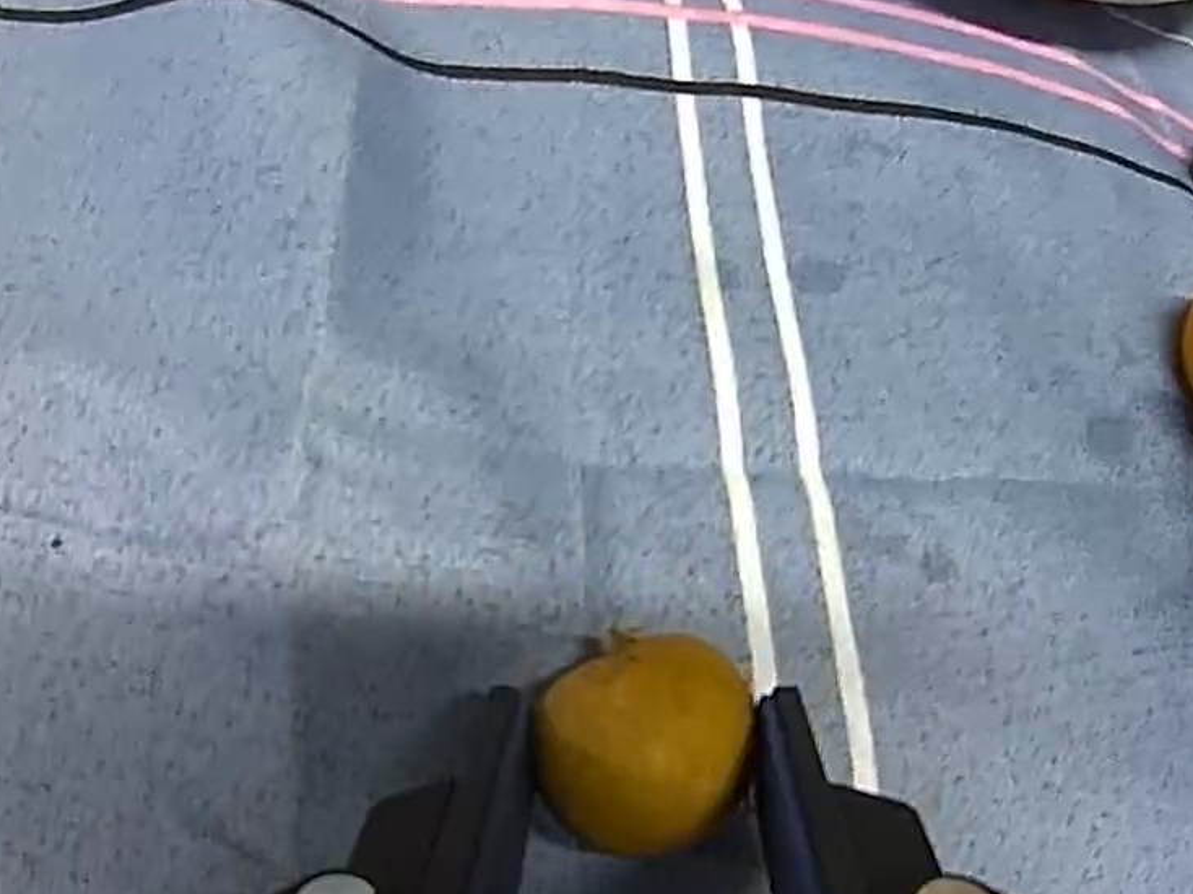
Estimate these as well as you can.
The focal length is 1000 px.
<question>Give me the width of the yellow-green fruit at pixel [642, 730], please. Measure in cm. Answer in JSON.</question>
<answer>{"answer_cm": 2.5}</answer>
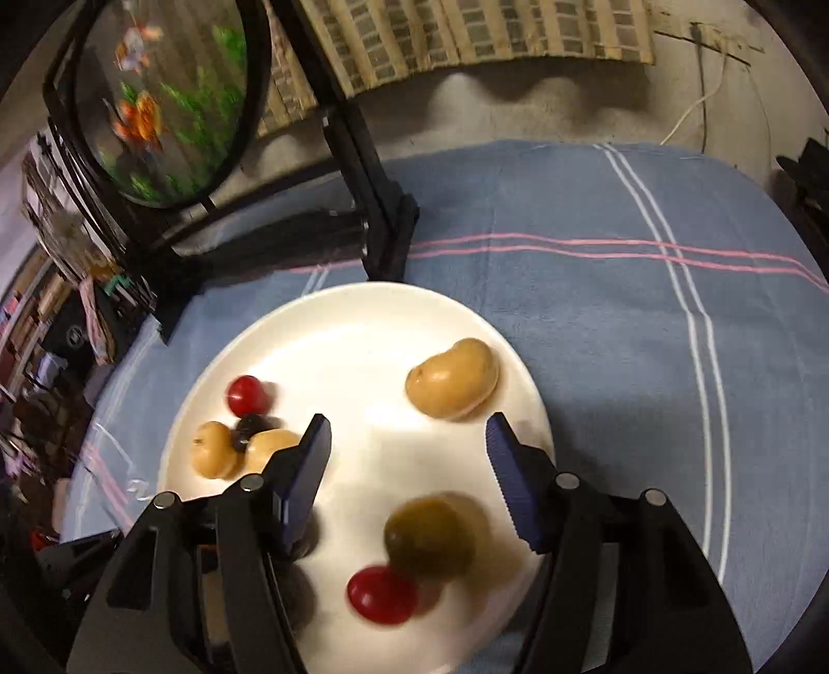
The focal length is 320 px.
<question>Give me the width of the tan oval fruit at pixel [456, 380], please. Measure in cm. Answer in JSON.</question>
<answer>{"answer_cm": 3.1}</answer>
